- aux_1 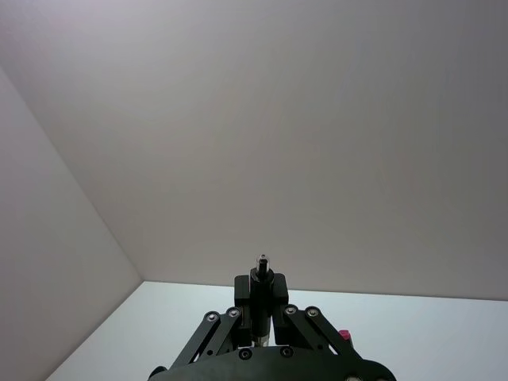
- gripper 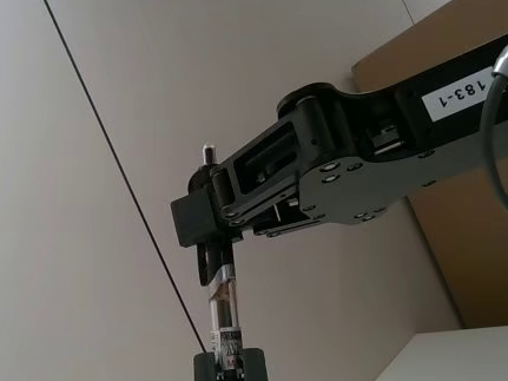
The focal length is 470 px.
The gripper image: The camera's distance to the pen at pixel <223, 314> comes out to 17.5 centimeters.
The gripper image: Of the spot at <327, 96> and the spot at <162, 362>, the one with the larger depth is the spot at <162, 362>.
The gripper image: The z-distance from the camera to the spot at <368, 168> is 15.4 centimeters.
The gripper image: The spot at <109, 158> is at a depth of 56.5 centimeters.
